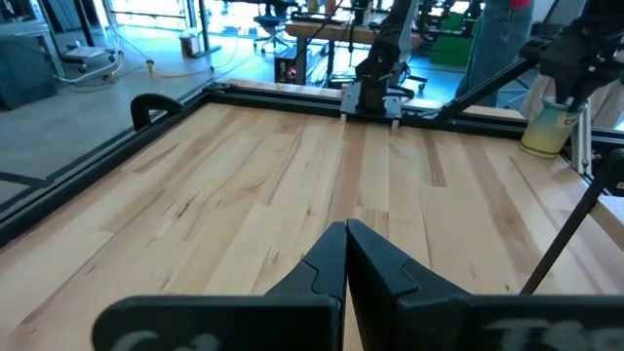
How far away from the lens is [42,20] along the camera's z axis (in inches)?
111.98

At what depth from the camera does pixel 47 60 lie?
2800 mm

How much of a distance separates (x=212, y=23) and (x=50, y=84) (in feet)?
7.768

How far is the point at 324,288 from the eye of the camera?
6.1 cm

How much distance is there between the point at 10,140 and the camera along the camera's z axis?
2.125 m

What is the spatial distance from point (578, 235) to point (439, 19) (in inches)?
79.04

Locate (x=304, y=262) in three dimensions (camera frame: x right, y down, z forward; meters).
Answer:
(-0.002, 0.019, 0.073)

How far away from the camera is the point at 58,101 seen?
2.720 metres

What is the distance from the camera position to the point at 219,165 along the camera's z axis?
0.490 meters

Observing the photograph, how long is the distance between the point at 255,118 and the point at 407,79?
3141 mm

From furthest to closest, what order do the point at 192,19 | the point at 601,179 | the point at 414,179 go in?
the point at 192,19 → the point at 414,179 → the point at 601,179

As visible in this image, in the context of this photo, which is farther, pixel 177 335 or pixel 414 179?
pixel 414 179

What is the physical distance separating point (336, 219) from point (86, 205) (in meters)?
0.317

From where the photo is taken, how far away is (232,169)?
484 mm

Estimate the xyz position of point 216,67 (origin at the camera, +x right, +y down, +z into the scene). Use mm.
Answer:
(-1132, -1277, 3630)

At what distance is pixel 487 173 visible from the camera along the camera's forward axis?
1.685 ft

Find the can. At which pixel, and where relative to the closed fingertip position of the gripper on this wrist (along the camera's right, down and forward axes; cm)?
(548, 125), offset (40.3, -11.3, 44.3)

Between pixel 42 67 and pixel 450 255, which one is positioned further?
pixel 42 67
